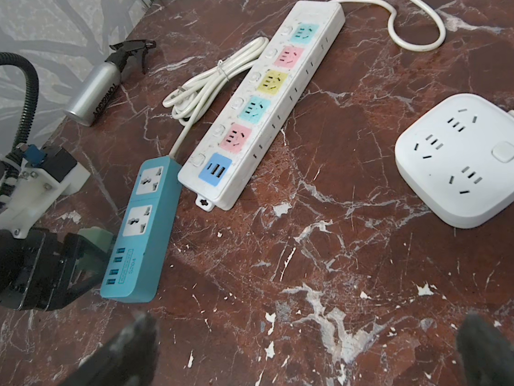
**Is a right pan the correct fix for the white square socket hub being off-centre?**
yes

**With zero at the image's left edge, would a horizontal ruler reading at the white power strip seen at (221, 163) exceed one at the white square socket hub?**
no

